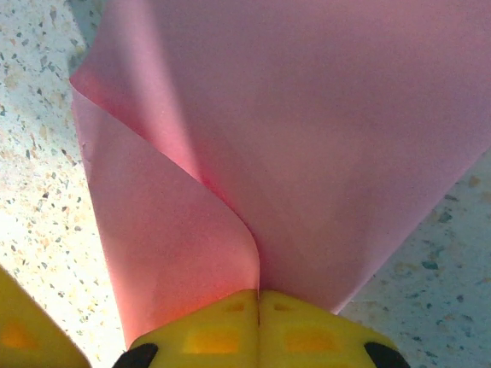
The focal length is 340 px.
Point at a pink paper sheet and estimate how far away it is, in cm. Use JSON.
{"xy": [307, 110], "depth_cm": 7.8}
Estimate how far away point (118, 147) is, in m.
0.096
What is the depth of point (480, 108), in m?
0.066
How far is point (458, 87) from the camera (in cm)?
6.7
